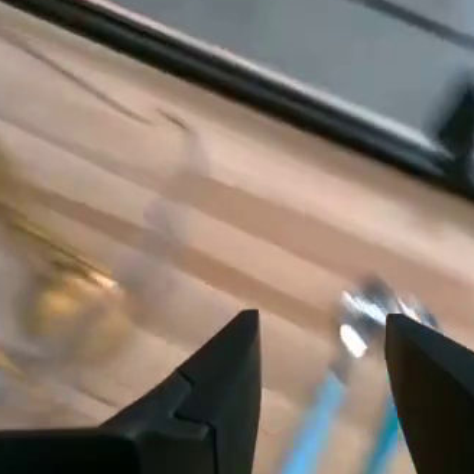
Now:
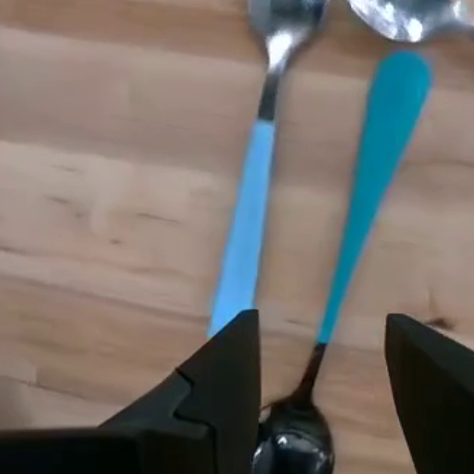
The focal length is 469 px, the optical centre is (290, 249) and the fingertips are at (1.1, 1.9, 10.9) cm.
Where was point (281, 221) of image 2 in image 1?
[337, 442]
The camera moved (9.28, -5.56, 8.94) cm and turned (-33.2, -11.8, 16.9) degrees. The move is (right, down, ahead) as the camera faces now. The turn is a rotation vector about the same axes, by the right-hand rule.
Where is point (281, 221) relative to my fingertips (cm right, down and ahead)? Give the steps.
Same point in image 1: (337, 442)
Lens distortion: small
Without the rotation = (337, 442) rotated by (33.2, 11.8, -16.9) degrees = (449, 128)
Shift in x = 449 − 281 = 168 px
Pixels from centre = 449 − 290 = 159 px
Depth = (focal length × move right − pixels from centre × move ahead) ÷ shift = (469 × 9.28 − 159 × 8.94) ÷ 168 = (4352.32 − 1421.46) ÷ 168 = 2930.86 ÷ 168 = 17.4 cm
Right of the camera = (x − centre x) × depth ÷ focal length = (281 − 290) × 17.4 ÷ 469 = -0.3 cm
Down from the camera = (y − centre y) × depth ÷ focal length = (221 − 249) × 17.4 ÷ 469 = -1.0 cm
Offset = (right, down, depth) − fingertips = (-0.3, -1.0, 17.4) − (1.1, 1.9, 10.9) = (-1.4, -2.9, 6.5) cm
If I closed now, would that point be between the fingertips? no
